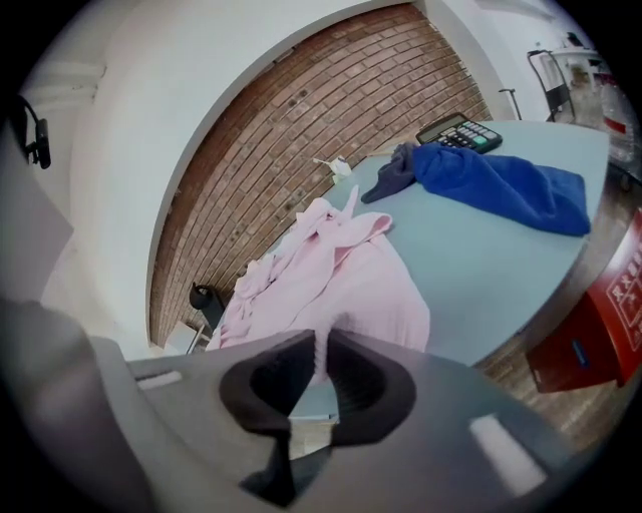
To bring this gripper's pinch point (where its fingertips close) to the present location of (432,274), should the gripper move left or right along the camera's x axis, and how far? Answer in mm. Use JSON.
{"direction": "right", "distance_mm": 102}

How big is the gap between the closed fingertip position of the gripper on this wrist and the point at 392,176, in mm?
258

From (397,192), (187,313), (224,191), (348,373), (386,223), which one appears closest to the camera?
(348,373)

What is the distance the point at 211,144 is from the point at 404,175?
91.7 centimetres

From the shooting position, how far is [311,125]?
0.583 meters

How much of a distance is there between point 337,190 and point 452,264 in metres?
0.551

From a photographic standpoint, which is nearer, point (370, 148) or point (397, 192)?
point (397, 192)

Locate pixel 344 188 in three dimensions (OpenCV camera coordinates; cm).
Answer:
(8.0, -24.4, 52.1)

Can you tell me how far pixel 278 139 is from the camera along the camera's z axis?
1.994 ft

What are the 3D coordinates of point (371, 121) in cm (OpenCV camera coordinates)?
(23.8, -65.2, 57.3)

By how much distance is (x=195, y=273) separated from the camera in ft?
3.206

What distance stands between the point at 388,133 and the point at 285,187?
598 mm

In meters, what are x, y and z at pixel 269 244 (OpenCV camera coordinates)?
(-0.323, -0.066, 0.890)

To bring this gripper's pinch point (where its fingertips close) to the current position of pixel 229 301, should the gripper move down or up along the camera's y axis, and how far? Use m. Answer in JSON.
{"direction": "down", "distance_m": 0.328}

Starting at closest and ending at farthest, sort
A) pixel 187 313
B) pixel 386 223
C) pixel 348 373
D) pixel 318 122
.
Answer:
pixel 348 373 < pixel 386 223 < pixel 318 122 < pixel 187 313

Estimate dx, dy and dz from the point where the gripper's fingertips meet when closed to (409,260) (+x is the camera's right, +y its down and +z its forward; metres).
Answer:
(0.096, -0.049, 0.036)

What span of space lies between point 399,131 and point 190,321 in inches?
95.61

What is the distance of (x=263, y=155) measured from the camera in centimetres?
64.1

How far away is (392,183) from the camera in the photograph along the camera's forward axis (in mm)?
237

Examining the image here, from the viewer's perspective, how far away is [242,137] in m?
0.583

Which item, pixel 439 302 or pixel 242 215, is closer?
pixel 439 302

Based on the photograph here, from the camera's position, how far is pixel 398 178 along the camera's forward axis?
0.733ft

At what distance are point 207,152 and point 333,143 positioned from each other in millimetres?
665

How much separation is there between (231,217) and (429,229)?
0.935 m

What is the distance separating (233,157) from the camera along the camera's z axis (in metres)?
0.629

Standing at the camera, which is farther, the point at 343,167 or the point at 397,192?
the point at 343,167

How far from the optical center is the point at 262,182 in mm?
708
